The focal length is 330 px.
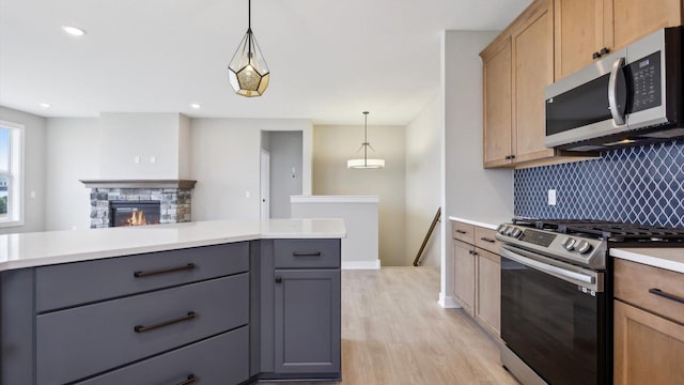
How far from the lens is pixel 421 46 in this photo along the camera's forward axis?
11.3 feet

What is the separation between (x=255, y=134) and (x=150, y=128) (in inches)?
73.1

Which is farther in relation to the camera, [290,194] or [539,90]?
[290,194]

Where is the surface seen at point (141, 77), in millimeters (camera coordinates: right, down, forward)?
(-2599, -1490, 4328)

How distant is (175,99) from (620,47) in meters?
5.52

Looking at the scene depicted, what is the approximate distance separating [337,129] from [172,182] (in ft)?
11.3

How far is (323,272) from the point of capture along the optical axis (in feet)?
6.04

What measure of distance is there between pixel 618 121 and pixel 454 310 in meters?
2.09

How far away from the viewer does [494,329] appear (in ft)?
7.41

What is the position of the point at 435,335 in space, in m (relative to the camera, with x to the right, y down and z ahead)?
(0.72, 1.09, 2.56)

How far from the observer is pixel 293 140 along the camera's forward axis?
7.73 metres

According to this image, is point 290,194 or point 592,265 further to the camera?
point 290,194

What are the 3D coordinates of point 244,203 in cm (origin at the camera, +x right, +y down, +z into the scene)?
(-190, 22, 648)

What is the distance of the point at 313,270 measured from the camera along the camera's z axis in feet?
6.03

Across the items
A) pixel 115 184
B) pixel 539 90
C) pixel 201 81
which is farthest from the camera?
pixel 115 184

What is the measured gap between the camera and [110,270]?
1326mm

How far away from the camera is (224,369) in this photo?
168 cm

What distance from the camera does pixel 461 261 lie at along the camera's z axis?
286 centimetres

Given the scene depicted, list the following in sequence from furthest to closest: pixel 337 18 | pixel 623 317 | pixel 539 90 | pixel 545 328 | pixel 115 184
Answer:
pixel 115 184 → pixel 337 18 → pixel 539 90 → pixel 545 328 → pixel 623 317

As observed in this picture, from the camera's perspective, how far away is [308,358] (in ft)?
6.06

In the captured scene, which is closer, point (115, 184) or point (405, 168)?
point (115, 184)

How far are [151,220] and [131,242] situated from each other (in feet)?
17.7

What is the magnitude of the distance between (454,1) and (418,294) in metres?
2.77
